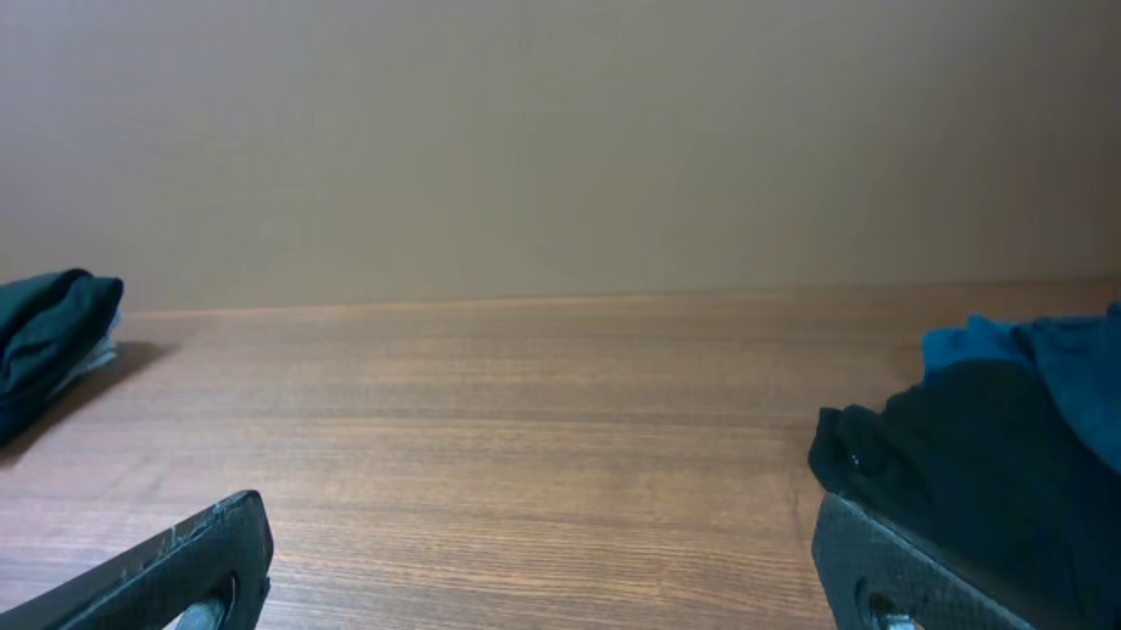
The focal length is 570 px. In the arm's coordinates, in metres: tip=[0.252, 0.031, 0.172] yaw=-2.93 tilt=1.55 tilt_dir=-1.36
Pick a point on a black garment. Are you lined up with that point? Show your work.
Black garment: pixel (967, 462)
Going straight down, the gripper lands: below the image
Gap right in the image ≈ 0.215 m
Gap up in the image ≈ 0.178 m
Image right, in the arm's axes = (cos(yaw), sin(yaw)) = (cos(-2.93), sin(-2.93)) = (-0.978, -0.210)
Image up, in the arm's axes = (-sin(yaw), cos(yaw)) = (0.210, -0.978)
Move = gap right · image right + gap up · image up = 0.215 · (-0.978, -0.210) + 0.178 · (0.210, -0.978) = (-0.173, -0.219) m
Target = tip + move = (0.252, 0.031) + (-0.173, -0.219) = (0.079, -0.188) m
Distance to move = √((-0.173)² + (-0.219)²) = 0.279 m
Lined up (within 0.02 m)? 0.279 ≥ 0.02, so no
